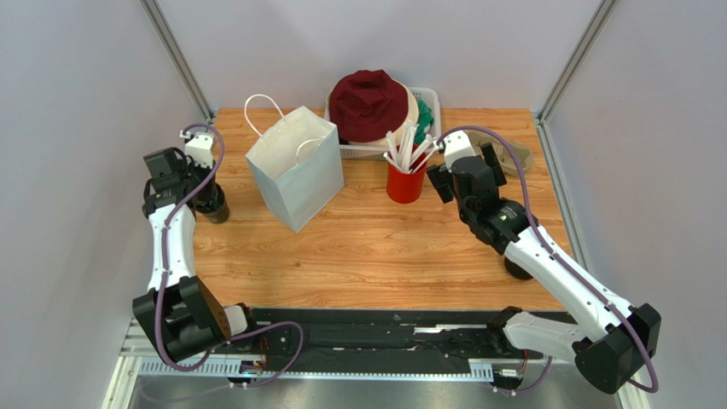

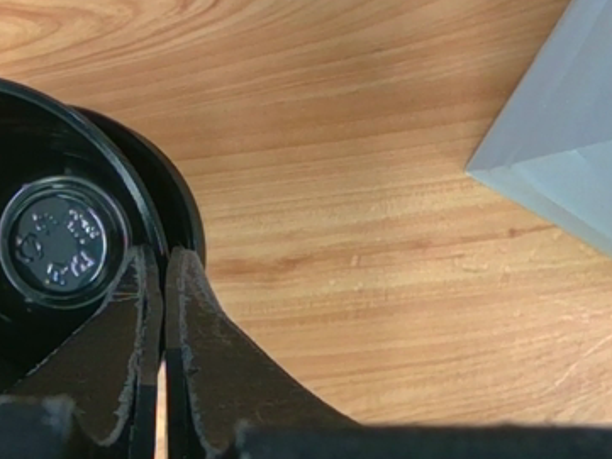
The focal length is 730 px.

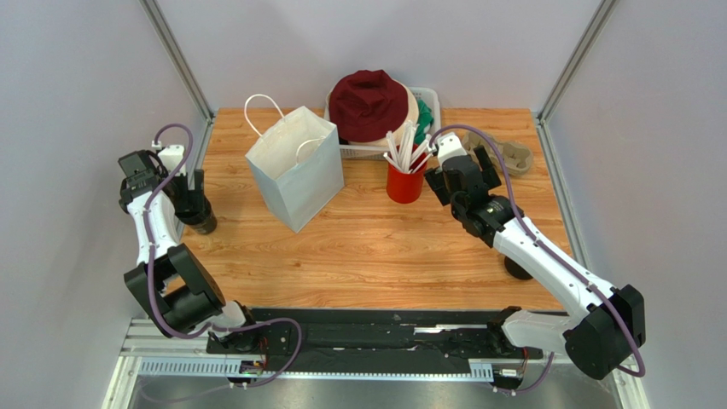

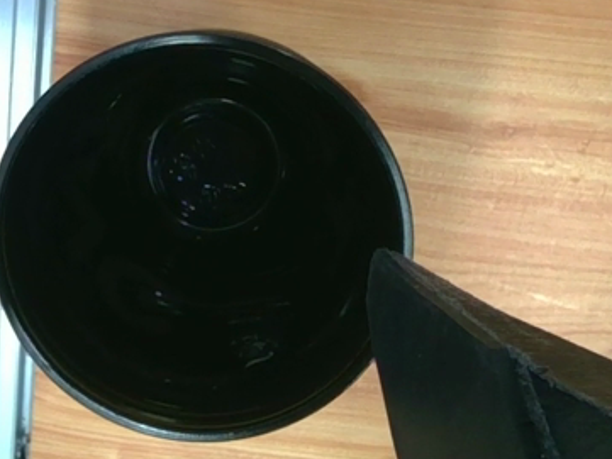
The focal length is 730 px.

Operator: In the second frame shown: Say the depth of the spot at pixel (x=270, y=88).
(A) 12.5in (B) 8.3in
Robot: (A) 12.5in
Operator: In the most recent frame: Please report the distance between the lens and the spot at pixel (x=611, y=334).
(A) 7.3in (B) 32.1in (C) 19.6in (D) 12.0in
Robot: (D) 12.0in
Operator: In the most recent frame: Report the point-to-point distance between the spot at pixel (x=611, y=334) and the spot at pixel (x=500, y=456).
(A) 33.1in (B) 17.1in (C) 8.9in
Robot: (C) 8.9in
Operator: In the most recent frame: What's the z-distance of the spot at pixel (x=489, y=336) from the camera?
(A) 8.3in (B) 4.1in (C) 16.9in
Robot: (B) 4.1in
